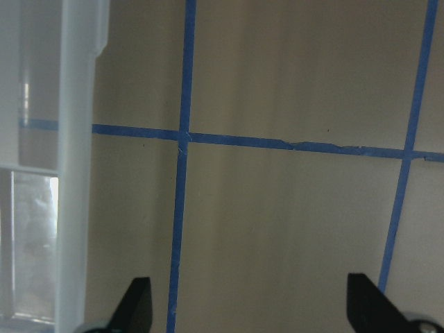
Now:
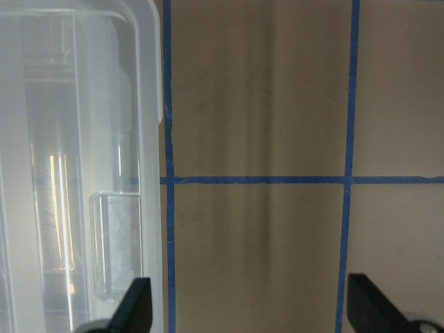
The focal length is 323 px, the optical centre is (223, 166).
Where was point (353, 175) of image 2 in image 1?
[191, 130]
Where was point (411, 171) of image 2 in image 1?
[267, 132]
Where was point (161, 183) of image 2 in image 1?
out of view
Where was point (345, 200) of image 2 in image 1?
[180, 162]
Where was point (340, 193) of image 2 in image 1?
[174, 152]
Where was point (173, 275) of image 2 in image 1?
out of view
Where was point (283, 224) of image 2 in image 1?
[100, 186]
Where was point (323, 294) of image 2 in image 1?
[152, 277]
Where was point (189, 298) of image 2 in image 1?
out of view
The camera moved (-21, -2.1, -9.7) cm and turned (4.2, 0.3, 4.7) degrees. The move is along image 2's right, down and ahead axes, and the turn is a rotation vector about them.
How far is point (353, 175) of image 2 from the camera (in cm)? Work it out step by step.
In image 1: (191, 130)
Lens distortion: small
Without the rotation = (191, 130) rotated by (-4.2, -0.3, -4.7) degrees = (188, 157)
Shift in x = 188 - 353 = -165 px
Pixels from centre = 188 - 223 = -35 px
Depth = (focal length * move right - pixels from centre * move ahead) / shift = (323 * (-21) - (-35) * (-9.7)) / (-165) = (-6783 - 339.5) / (-165) = -7122.5 / (-165) = 43.2 cm
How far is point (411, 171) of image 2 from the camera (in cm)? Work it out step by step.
In image 1: (267, 132)
Lens distortion: small
Without the rotation = (267, 132) rotated by (-4.2, -0.3, -4.7) degrees = (263, 152)
Shift in x = 263 - 411 = -148 px
Pixels from centre = 263 - 223 = 40 px
Depth = (focal length * move right - pixels from centre * move ahead) / shift = (323 * (-21) - 40 * (-9.7)) / (-148) = (-6783 - (-388)) / (-148) = -6395 / (-148) = 43.2 cm
